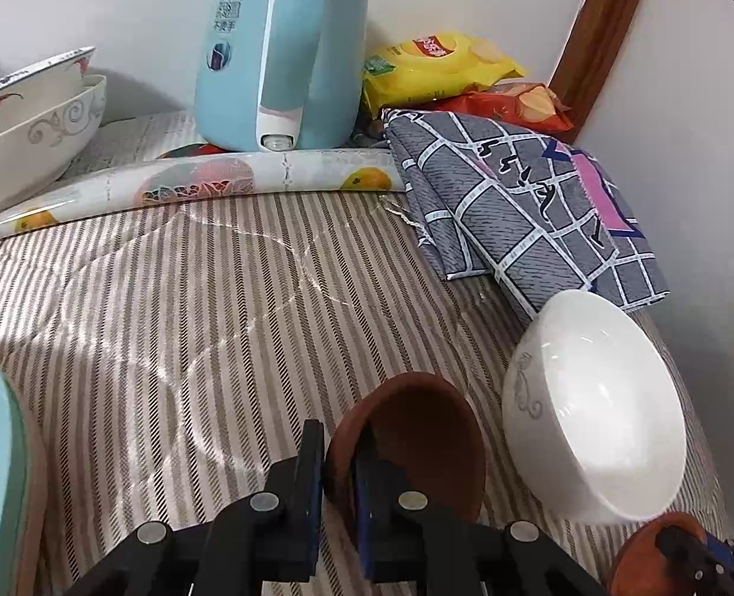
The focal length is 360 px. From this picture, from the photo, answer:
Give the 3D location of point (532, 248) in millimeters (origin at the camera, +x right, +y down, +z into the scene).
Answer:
(95, -30, 193)

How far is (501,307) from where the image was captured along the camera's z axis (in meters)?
0.234

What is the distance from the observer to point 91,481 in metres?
0.107

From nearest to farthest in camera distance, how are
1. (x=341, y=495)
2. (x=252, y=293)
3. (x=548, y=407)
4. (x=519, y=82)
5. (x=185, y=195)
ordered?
(x=341, y=495) < (x=548, y=407) < (x=252, y=293) < (x=185, y=195) < (x=519, y=82)

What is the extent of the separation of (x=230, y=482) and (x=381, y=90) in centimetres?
33.0

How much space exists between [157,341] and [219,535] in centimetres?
13.0

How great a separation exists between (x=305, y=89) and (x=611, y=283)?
0.294 m

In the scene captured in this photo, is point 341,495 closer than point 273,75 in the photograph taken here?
Yes

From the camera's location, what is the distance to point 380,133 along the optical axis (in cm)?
30.8

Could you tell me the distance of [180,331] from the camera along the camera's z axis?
16.5cm

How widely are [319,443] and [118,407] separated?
0.104 m

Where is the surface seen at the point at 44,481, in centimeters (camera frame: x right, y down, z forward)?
(-12.8, 7.0, 8.7)

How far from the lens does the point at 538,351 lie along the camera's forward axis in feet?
0.447

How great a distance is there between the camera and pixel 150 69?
0.282m

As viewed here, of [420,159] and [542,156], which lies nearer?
[420,159]

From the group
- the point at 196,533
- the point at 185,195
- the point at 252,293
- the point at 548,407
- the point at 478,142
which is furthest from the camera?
the point at 478,142

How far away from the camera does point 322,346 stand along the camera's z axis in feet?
0.594

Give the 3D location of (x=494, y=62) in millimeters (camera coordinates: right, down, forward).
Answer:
(134, -243, 299)

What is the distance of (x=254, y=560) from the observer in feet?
0.175

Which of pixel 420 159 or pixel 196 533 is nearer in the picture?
pixel 196 533

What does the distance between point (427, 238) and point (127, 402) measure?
206 mm

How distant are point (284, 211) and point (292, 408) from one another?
0.141m

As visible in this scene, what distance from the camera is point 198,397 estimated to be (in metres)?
0.147
